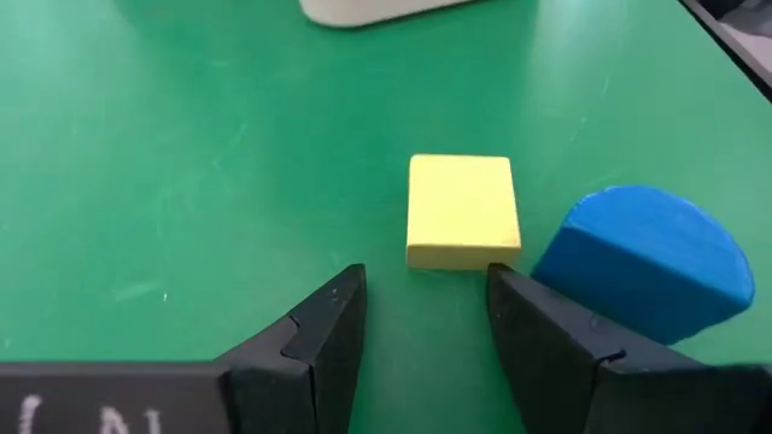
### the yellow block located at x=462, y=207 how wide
2.8 cm.

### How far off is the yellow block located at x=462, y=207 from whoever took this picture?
10.1 cm.

